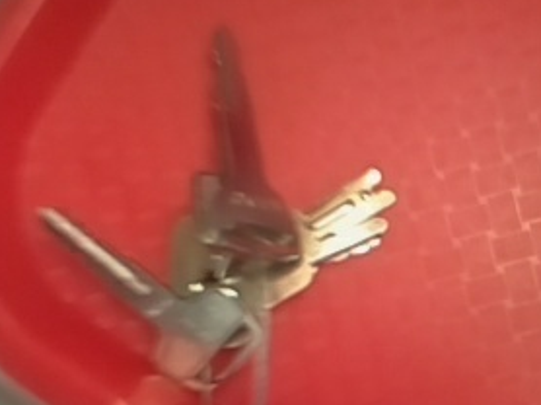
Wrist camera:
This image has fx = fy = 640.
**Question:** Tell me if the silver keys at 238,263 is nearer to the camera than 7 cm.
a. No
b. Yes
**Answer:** a

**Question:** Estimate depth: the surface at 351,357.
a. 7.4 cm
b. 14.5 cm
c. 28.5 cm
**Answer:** b

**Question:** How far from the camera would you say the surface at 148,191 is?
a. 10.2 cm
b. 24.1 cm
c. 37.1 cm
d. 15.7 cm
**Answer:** d

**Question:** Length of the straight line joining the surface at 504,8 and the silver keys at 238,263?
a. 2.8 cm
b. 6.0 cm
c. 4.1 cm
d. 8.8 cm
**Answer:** d

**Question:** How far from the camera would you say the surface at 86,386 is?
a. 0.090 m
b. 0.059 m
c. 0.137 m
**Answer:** c

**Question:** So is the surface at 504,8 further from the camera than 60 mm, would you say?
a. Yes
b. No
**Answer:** a

